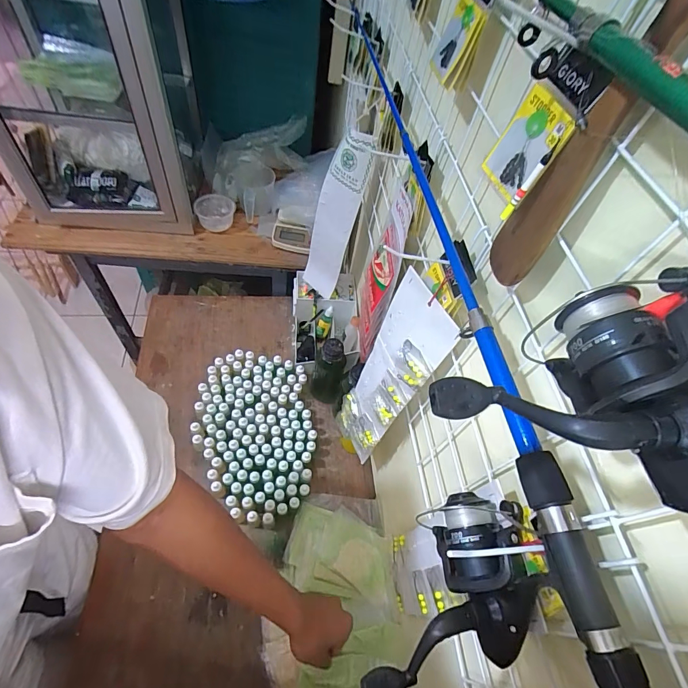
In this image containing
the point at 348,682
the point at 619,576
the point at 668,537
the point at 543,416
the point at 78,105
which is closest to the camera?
the point at 543,416

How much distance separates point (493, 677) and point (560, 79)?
0.480 meters

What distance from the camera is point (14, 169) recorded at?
0.823m

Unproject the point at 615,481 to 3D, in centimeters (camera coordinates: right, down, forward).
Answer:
(16.3, 8.3, 23.0)

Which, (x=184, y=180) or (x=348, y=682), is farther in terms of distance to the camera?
(x=184, y=180)

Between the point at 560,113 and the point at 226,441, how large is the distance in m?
0.701

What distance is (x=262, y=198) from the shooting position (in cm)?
102.0

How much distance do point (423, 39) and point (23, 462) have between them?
0.573m

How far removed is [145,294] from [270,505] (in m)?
1.402

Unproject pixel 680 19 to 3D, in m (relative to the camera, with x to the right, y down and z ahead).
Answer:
(0.149, -0.144, 0.170)

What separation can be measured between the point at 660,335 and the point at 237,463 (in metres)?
0.683

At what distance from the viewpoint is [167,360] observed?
0.853 m

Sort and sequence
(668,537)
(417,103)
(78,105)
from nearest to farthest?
(668,537) < (417,103) < (78,105)

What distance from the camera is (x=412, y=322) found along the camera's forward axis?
0.438m

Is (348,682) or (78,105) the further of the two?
(78,105)

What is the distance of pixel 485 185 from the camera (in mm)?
353

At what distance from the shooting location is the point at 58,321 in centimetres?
28.0

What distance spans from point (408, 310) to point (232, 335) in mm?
610

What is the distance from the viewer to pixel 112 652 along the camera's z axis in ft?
1.925

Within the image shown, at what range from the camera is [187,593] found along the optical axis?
25.06 inches

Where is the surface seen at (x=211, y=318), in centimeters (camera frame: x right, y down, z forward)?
(-33.1, -6.3, 95.7)

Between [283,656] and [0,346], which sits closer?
[0,346]

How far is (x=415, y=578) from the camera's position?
48.8 centimetres
